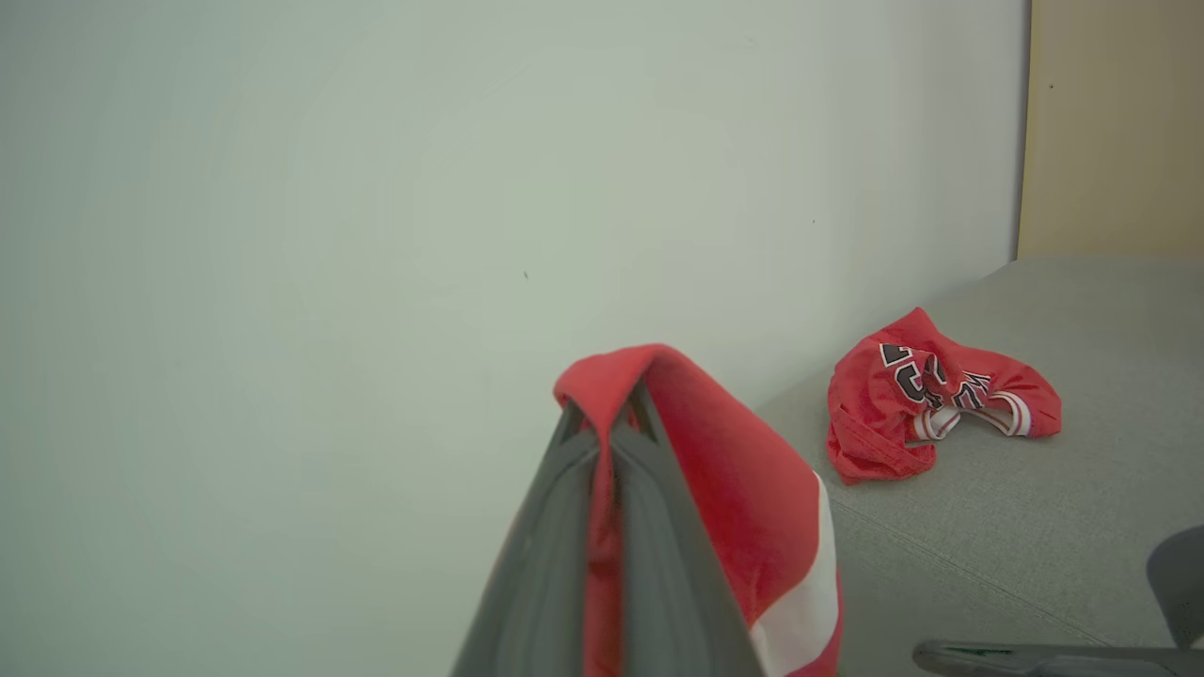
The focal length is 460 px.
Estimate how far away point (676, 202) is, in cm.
67.7
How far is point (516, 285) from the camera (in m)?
0.581
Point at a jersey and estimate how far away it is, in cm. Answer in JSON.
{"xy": [913, 379], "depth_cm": 46.7}
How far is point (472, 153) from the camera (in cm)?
52.0
